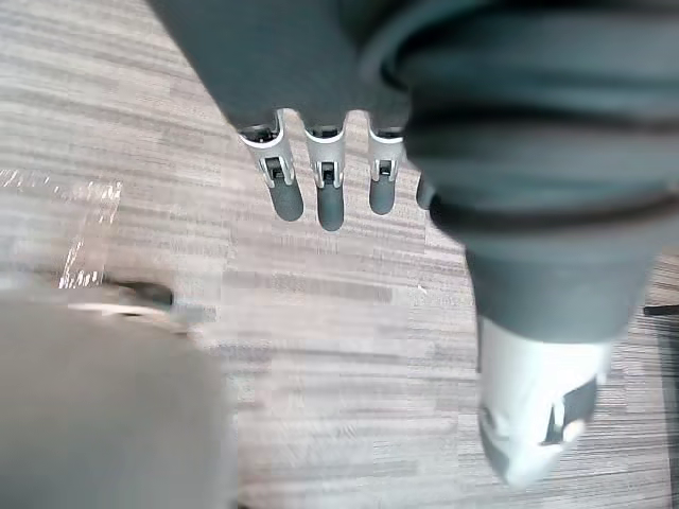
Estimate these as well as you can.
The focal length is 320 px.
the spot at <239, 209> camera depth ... 550 mm
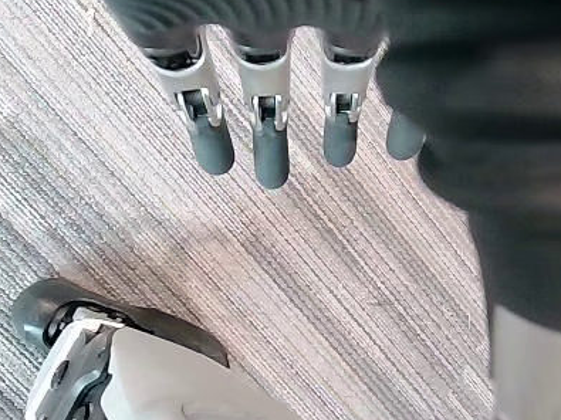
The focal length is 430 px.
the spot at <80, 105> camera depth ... 407 mm
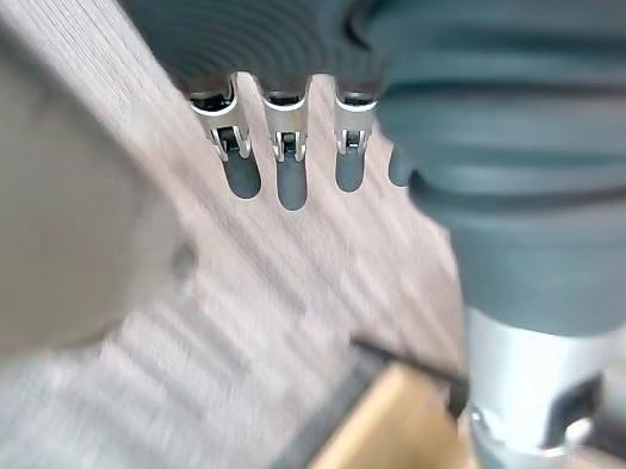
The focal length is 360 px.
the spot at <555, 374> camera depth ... 67 mm
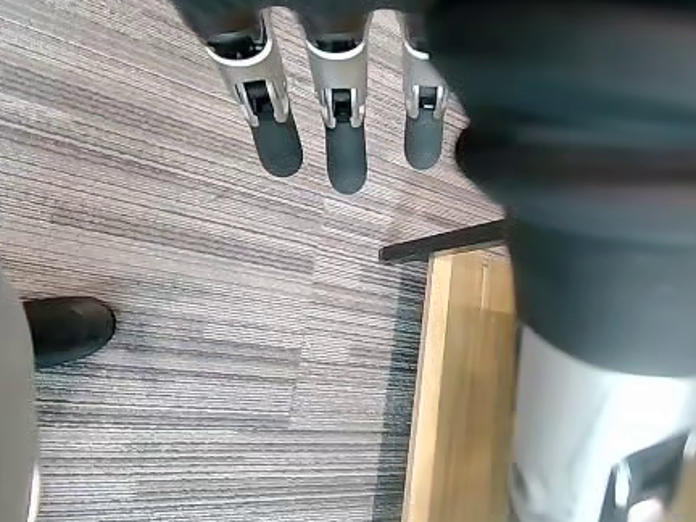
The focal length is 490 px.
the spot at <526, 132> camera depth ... 69 mm
